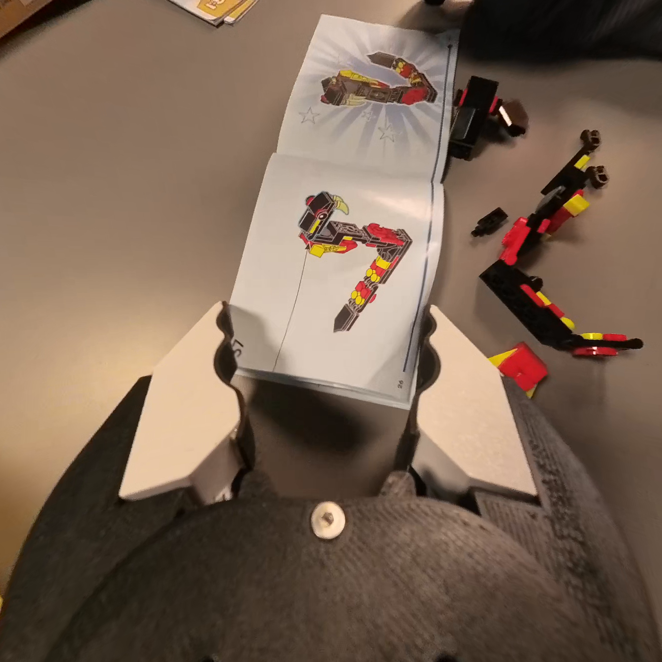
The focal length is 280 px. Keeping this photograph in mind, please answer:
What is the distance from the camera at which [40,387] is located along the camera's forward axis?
0.446ft

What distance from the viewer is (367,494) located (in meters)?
0.127

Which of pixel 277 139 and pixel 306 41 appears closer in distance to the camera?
pixel 277 139

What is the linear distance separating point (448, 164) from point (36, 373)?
0.257 metres

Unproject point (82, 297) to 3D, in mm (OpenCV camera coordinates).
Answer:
(-132, -18, 148)

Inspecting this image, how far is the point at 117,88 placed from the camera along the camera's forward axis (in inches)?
7.28

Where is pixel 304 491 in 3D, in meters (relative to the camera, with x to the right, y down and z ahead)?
(-0.012, 0.074, 0.127)

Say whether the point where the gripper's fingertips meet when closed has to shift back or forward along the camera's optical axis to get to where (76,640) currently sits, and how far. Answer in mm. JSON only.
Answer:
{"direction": "back", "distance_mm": 114}

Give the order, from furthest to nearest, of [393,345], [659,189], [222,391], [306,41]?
[306,41] > [659,189] > [393,345] > [222,391]

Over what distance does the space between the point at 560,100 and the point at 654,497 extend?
0.796 ft

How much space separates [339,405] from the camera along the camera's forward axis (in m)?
0.137

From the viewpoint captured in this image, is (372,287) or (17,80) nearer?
(372,287)

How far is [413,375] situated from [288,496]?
83mm

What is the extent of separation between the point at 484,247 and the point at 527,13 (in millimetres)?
166

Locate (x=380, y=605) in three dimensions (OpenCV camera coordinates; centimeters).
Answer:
(0.7, 4.0, 4.1)

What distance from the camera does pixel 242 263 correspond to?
0.510ft

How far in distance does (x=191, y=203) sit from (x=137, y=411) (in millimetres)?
135

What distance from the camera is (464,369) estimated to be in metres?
0.090

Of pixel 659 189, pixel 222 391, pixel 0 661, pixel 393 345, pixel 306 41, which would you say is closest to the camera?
pixel 0 661

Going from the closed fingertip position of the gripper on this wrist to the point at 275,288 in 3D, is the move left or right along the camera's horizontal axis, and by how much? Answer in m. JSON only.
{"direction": "left", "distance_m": 0.031}

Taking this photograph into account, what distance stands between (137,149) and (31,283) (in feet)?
0.326

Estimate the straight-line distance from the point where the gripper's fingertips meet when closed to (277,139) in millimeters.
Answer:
114

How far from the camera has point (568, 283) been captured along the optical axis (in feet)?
0.511

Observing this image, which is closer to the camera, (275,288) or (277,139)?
(275,288)

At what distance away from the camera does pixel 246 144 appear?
176 millimetres

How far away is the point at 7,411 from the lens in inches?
5.22

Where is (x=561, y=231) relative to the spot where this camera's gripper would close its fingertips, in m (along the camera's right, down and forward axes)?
(0.136, -0.043, 0.012)
